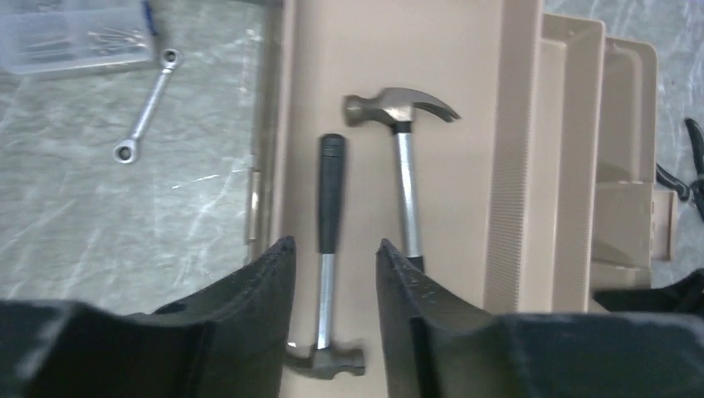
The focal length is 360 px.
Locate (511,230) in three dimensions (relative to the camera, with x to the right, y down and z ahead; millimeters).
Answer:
(114, 21, 254)

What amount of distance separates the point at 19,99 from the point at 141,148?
127 millimetres

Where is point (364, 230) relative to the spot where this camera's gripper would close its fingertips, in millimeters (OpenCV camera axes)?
(16, 3, 101)

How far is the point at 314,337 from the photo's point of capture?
0.24m

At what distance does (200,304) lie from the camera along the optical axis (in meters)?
0.08

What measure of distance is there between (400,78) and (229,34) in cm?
26.4

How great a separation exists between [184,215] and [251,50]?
0.21 metres

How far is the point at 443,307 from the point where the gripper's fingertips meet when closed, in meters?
0.08

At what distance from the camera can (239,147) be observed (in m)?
0.42

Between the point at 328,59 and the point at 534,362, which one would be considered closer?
the point at 534,362

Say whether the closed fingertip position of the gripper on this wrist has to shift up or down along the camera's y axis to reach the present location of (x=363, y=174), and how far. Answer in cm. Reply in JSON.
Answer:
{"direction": "up", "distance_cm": 3.6}

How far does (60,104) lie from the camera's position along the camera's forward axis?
38.1 centimetres

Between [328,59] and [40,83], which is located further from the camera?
[40,83]

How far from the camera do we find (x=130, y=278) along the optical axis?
0.40 m

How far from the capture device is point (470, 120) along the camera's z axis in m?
0.27

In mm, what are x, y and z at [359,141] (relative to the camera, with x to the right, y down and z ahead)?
(6, -41, 247)

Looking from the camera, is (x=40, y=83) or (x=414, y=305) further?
(x=40, y=83)

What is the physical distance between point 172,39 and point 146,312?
31.1cm

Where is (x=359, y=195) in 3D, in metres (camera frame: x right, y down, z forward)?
(0.006, -0.004, 0.249)

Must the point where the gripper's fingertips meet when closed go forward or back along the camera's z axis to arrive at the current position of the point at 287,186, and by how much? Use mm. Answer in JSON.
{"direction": "forward", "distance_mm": 86}

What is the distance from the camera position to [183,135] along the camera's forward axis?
1.338ft

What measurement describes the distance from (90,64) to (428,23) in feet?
1.09

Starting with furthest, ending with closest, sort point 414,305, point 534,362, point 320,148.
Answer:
point 320,148
point 414,305
point 534,362

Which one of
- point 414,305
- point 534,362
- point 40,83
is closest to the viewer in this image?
point 534,362

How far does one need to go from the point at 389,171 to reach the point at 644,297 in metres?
0.36

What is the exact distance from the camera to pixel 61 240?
385 millimetres

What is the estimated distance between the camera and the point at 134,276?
400 millimetres
